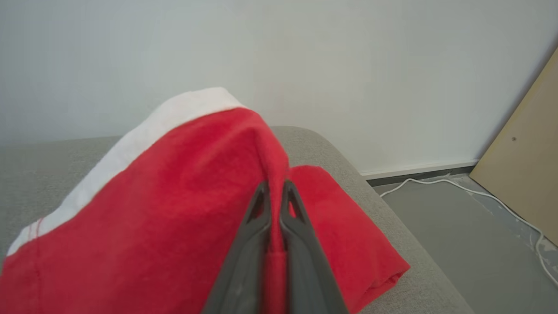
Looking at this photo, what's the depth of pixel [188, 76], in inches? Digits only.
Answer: 18.7
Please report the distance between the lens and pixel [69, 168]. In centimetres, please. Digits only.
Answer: 22.4
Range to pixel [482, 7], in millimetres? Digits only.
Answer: 573
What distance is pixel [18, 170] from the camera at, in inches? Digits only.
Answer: 8.3
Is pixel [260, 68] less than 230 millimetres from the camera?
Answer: No.
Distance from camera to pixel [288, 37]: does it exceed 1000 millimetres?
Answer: No.
